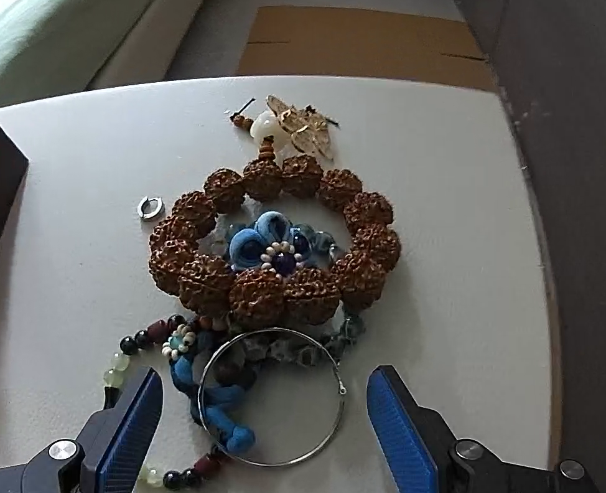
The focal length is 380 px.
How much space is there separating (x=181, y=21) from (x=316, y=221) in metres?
0.881

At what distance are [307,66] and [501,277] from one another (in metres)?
0.870

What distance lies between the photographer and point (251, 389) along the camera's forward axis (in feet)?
0.433

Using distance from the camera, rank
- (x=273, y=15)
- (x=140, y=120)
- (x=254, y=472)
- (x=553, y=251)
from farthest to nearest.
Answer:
1. (x=273, y=15)
2. (x=553, y=251)
3. (x=140, y=120)
4. (x=254, y=472)

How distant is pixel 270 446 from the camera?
0.122 m

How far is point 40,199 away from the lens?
0.596 feet

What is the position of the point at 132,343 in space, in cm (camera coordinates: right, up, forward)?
(-6.7, -3.8, 13.8)

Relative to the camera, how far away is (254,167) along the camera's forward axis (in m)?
0.159

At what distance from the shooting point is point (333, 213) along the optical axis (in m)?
0.162

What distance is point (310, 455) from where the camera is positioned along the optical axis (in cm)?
11.9

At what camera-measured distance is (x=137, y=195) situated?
7.01 inches

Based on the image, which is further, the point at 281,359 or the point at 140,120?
the point at 140,120

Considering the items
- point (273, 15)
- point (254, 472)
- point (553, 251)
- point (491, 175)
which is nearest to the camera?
point (254, 472)

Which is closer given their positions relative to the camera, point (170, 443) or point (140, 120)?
point (170, 443)

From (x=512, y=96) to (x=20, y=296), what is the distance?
97.0 cm

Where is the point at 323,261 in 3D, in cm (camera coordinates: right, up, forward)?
(0.8, -0.6, 14.0)

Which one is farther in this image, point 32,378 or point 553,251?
point 553,251

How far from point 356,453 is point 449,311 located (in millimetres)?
64

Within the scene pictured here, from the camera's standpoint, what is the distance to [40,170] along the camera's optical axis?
19.2cm

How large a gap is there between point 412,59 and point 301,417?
3.246 feet

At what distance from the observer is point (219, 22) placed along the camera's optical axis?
1023mm

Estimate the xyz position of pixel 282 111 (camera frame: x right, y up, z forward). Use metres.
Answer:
(-0.009, 0.065, 0.177)

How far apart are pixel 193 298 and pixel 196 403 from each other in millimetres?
38
